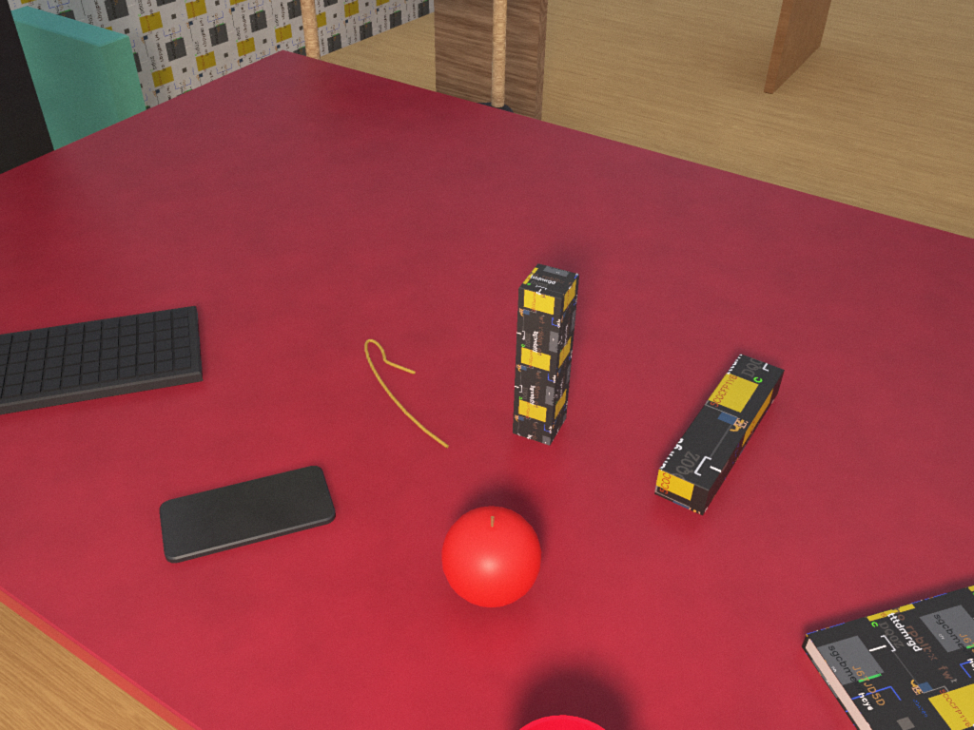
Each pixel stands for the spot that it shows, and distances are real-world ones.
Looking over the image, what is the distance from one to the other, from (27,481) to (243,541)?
237mm

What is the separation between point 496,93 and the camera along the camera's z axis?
6.348 feet

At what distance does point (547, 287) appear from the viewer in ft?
2.680

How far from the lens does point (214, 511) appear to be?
83.4cm

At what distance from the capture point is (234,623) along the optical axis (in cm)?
75.2

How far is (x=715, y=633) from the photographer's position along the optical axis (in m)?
0.750

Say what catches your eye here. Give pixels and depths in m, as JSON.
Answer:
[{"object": "phone", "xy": [244, 513], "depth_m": 0.833}]

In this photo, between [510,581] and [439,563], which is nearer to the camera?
[510,581]

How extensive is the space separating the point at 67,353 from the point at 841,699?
32.86 inches

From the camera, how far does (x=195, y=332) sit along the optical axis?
103.3 centimetres

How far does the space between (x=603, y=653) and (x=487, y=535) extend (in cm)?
13.4

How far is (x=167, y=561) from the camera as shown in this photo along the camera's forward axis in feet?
2.618

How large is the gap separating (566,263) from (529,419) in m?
0.334

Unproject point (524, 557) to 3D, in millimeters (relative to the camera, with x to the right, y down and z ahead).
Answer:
(30, 154, 729)

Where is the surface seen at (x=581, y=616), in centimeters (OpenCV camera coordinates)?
(7.9, 21.0, 76.1)

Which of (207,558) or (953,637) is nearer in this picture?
(953,637)

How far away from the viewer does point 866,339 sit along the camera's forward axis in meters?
1.062

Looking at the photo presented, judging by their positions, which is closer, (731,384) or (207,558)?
(207,558)
